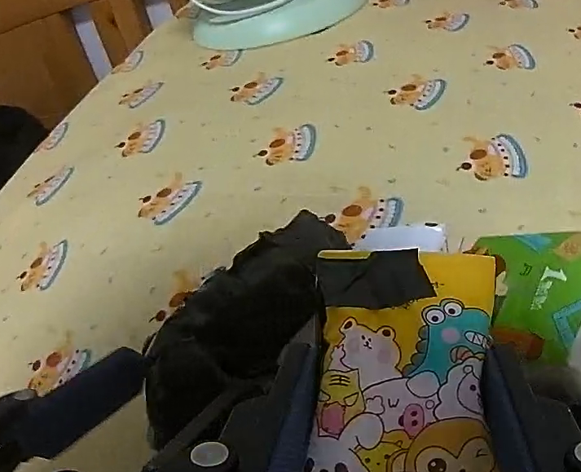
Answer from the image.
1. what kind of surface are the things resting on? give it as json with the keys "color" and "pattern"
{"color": "pale yellow", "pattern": "small repeated cartoon animals"}
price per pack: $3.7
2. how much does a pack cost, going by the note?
a pack costs $3.7.
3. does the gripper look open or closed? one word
open
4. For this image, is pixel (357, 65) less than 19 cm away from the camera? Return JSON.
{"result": false}
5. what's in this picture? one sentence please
a gripper is at a yellow packet covered in cartoon animals, with a black bundle and a green packet nearby on a pale yellow patterned cloth.
